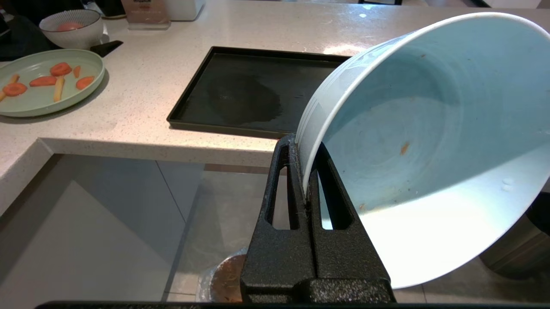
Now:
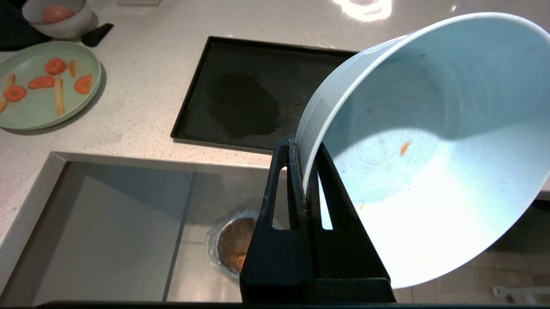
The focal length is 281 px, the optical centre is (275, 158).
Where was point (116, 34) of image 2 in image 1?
[124, 49]
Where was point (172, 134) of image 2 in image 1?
[168, 119]
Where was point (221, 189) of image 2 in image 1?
[217, 233]
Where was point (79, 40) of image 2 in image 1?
[87, 50]
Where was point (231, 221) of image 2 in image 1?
[227, 259]
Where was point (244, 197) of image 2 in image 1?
[242, 241]
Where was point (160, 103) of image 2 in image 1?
[160, 98]
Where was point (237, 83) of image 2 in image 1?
[237, 82]
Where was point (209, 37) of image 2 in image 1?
[212, 47]
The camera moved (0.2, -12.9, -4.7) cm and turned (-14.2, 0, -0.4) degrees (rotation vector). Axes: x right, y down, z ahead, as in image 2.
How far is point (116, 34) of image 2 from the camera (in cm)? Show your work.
Match in image 1: (124, 49)
Lens distortion: small
Without the rotation = (124, 49) rotated by (14.2, 0, 0.4) degrees = (103, -43)
Disparity in y = -43 - 34 = -77 px
Pixels from centre = -43 - 158 = -201 px
Depth = (focal length * move down - pixels from centre * move ahead) / disparity = (281 * (-12.9) - (-201) * (-4.7)) / (-77) = (-3624.9 - 944.7) / (-77) = -4569.6 / (-77) = 59.3 cm
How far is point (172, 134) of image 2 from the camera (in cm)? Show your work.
Match in image 1: (168, 119)
Lens distortion: small
Without the rotation = (168, 119) rotated by (14.2, 0, 0.4) degrees = (161, 43)
Disparity in y = 43 - 134 = -91 px
Pixels from centre = 43 - 158 = -115 px
Depth = (focal length * move down - pixels from centre * move ahead) / disparity = (281 * (-12.9) - (-115) * (-4.7)) / (-91) = (-3624.9 - 540.5) / (-91) = -4165.4 / (-91) = 45.8 cm
